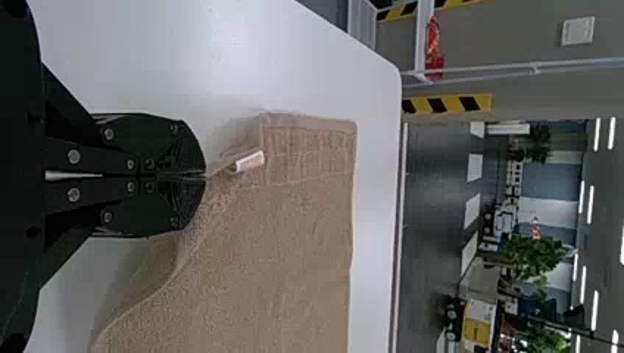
Input: Quick one: depth of the surface at x=359, y=169? Give it in mm.
Output: about 484 mm
Input: The surface at x=208, y=286 is it farther from camera than the surface at x=389, y=189?
Output: no
Input: Is the surface at x=252, y=172 farther from the camera than the surface at x=153, y=61, or is it the other way around?
Output: the surface at x=252, y=172
Input: In the actual world, the surface at x=499, y=46 is how far from the surface at x=21, y=36? Give it in mm.
Output: about 2139 mm
Input: depth from camera for the surface at x=21, y=36
Give it in mm.
Output: about 102 mm
Input: What is the direct line distance between the surface at x=359, y=169 and the surface at x=389, y=189? Give it in mm.
Output: about 124 mm
